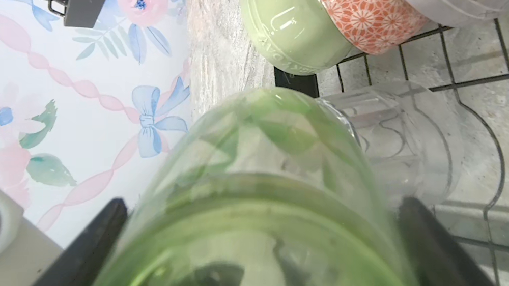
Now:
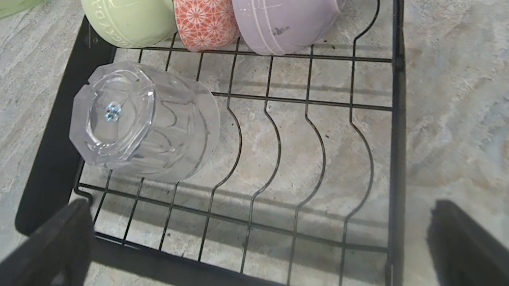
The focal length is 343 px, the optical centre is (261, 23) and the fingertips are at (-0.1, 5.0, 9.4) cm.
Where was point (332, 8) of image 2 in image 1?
out of view
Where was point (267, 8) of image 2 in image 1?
out of view
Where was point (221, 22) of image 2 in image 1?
[397, 12]
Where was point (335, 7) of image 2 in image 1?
out of view
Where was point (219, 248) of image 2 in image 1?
out of view
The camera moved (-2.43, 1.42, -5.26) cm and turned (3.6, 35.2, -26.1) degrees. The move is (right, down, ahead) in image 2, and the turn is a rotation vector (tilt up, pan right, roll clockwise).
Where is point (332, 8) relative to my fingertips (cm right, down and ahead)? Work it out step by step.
Same point in image 1: out of view, so can't triangulate
Estimated depth ≈ 24.5 cm
Right of the camera = (x - centre x) × depth / focal length = (332 - 261) × 24.5 / 343 = 5.1 cm
Down from the camera = (y - centre y) × depth / focal length = (8 - 23) × 24.5 / 343 = -1.1 cm
Offset = (right, down, depth) - fingertips = (5.1, -1.1, 24.5) - (-0.1, 5.0, 9.4) = (5.2, -6.1, 15.1) cm
Between the fingers? no
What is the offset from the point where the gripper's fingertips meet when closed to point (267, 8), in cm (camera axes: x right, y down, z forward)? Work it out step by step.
Same point in image 1: out of view, so can't triangulate
Estimated depth ≈ 23.2 cm
Right of the camera = (x - centre x) × depth / focal length = (267 - 261) × 23.2 / 343 = 0.4 cm
Down from the camera = (y - centre y) × depth / focal length = (8 - 23) × 23.2 / 343 = -1.0 cm
Offset = (right, down, depth) - fingertips = (0.4, -1.0, 23.2) - (-0.1, 5.0, 9.4) = (0.5, -6.0, 13.8) cm
Between the fingers? no
